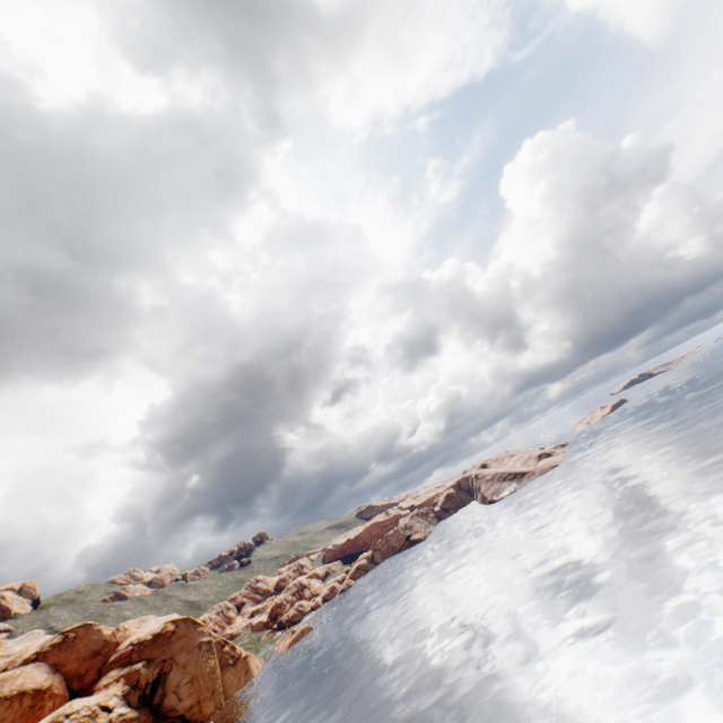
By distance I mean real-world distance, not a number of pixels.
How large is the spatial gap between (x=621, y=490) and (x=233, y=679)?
3551 inches

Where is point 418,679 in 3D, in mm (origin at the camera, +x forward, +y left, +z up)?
(44719, -7057, -39339)

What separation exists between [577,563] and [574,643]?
58.3 ft

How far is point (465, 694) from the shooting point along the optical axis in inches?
1470

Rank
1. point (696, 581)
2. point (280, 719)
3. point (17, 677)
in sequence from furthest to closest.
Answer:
point (17, 677) > point (280, 719) > point (696, 581)

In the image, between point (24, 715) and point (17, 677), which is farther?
point (17, 677)

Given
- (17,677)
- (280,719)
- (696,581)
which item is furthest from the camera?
(17,677)

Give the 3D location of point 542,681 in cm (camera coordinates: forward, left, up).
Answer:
(3328, -1669, -2949)

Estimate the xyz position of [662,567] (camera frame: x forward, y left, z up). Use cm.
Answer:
(3969, -3305, -2263)

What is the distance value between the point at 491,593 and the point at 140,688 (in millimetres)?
71397

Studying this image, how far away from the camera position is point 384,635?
6384 centimetres

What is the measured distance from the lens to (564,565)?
5234 centimetres

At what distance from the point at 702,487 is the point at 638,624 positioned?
101 ft

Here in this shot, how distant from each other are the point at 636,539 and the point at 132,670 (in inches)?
3752

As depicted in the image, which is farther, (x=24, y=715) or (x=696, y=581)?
(x=24, y=715)

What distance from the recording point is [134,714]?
67125 millimetres

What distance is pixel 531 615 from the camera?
4478 centimetres

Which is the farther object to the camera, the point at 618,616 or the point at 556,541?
the point at 556,541

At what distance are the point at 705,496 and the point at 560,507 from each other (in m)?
32.2

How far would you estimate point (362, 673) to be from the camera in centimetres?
5444

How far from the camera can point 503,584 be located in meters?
57.4

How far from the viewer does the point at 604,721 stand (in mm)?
26344

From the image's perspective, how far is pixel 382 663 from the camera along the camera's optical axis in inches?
2125
